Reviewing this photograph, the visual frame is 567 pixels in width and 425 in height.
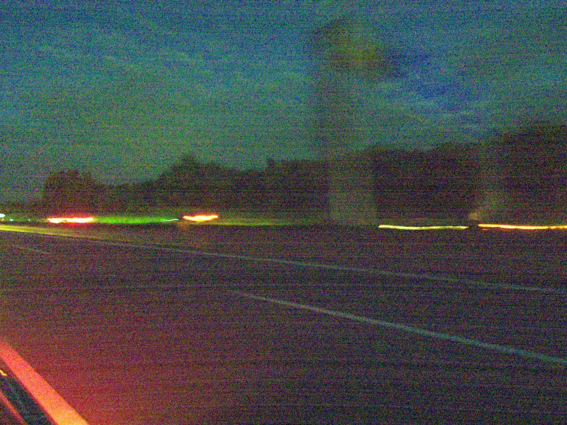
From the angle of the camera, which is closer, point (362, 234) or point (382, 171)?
point (362, 234)

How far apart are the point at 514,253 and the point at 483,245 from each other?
64 cm

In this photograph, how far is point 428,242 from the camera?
9127 mm

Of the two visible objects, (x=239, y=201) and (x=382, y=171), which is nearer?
(x=382, y=171)

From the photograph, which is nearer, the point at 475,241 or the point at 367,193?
the point at 475,241

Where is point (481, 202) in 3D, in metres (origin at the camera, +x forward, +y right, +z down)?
(28.11, 15.96, -0.83)

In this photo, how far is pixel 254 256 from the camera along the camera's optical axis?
12.2 m

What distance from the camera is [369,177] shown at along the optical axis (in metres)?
39.8

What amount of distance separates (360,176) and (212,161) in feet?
87.4

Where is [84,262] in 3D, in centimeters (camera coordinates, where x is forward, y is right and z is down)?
(1186, -658, 160)

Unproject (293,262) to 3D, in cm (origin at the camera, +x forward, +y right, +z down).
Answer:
(1049, 31, 145)

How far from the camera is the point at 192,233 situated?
16.5 metres

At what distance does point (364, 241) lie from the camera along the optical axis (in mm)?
10395

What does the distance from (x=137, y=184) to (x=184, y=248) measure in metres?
63.5

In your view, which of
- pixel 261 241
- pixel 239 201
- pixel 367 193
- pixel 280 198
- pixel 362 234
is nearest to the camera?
pixel 362 234

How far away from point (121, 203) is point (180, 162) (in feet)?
83.7

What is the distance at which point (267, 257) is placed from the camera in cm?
1186

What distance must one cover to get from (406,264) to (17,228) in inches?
1754

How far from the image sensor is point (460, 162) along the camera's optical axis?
102ft

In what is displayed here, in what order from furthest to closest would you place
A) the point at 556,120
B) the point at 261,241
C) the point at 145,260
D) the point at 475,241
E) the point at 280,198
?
the point at 280,198 → the point at 556,120 → the point at 261,241 → the point at 145,260 → the point at 475,241

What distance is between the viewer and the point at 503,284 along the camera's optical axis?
6.82 metres

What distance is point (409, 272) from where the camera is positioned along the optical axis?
852 centimetres

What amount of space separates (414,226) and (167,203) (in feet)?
201
